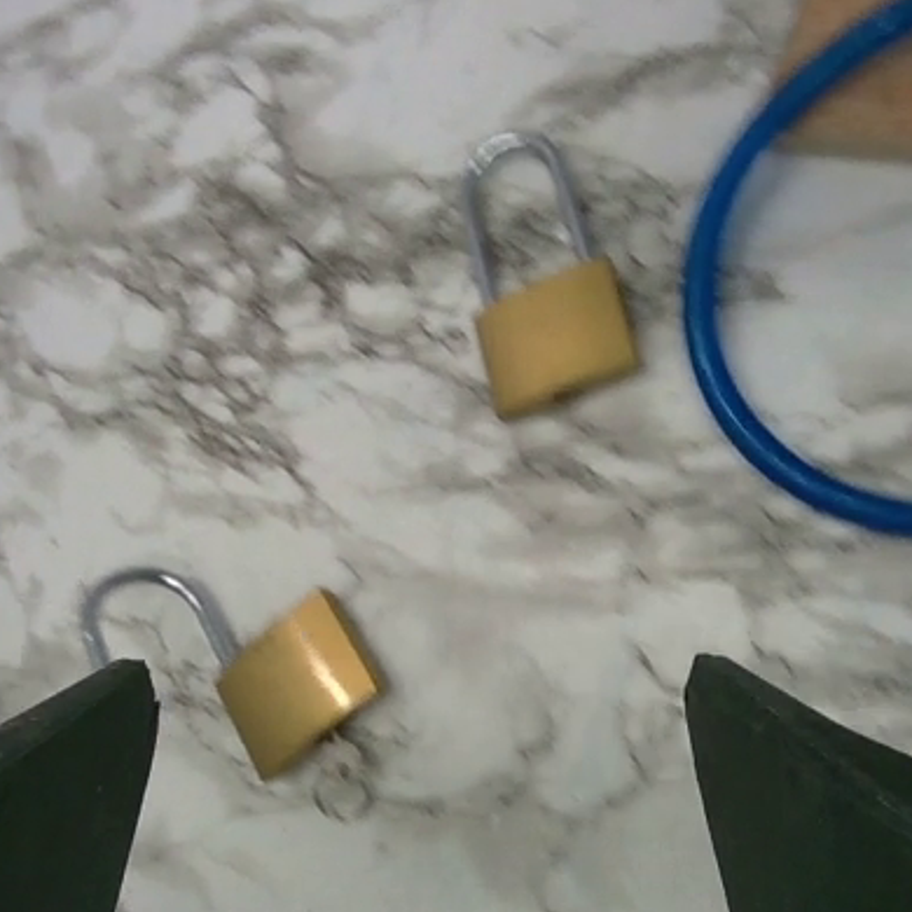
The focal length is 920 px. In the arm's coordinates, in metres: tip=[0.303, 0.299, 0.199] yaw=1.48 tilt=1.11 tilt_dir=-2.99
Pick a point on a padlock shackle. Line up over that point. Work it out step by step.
Padlock shackle: pixel (501, 146)
Where the gripper would land: (683, 705)
Gap right in the picture ≈ -0.059 m
Gap up in the picture ≈ 0.228 m
Picture right, in the arm's axes = (cos(yaw), sin(yaw)) = (cos(1.48), sin(1.48)) = (0.091, 0.996)
Picture up, in the arm's axes = (-sin(yaw), cos(yaw)) = (-0.996, 0.091)
Move = gap right * picture right + gap up * picture up = -0.059 * (0.091, 0.996) + 0.228 * (-0.996, 0.091) = (-0.232, -0.038) m
Goal = tip + move = (0.303, 0.299) + (-0.232, -0.038) = (0.071, 0.261) m
Length of the move = sqrt((-0.232)^2 + (-0.038)^2) = 0.235 m
Lined up already (within 0.02 m)? 0.235 >= 0.02, so no
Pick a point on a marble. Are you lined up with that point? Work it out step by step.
Marble: pixel (167, 309)
Where the gripper would land: (683, 705)
Gap right in the picture ≈ -0.238 m
Gap up in the picture ≈ 0.195 m
Picture right, in the arm's axes = (cos(yaw), sin(yaw)) = (cos(1.48), sin(1.48)) = (0.091, 0.996)
Picture up, in the arm's axes = (-sin(yaw), cos(yaw)) = (-0.996, 0.091)
Move = gap right * picture right + gap up * picture up = -0.238 * (0.091, 0.996) + 0.195 * (-0.996, 0.091) = (-0.216, -0.219) m
Goal = tip + move = (0.303, 0.299) + (-0.216, -0.219) = (0.087, 0.080) m
Length of the move = sqrt((-0.216)^2 + (-0.219)^2) = 0.308 m
Lined up (within 0.02 m)? 0.308 >= 0.02, so no
